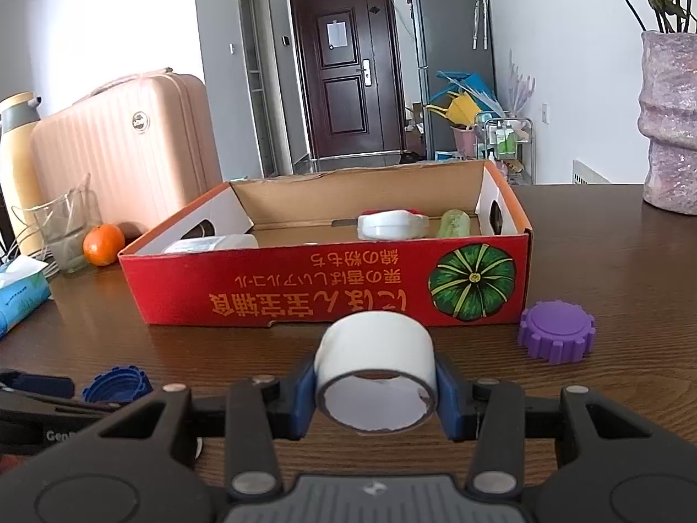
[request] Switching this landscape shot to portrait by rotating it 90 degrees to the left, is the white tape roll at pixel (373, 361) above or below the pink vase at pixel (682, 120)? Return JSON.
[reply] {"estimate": "below"}
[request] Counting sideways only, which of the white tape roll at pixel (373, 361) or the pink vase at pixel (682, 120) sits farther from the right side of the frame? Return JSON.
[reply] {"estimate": "the white tape roll"}
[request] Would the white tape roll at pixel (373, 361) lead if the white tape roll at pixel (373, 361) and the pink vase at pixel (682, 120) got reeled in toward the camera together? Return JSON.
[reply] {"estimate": "yes"}
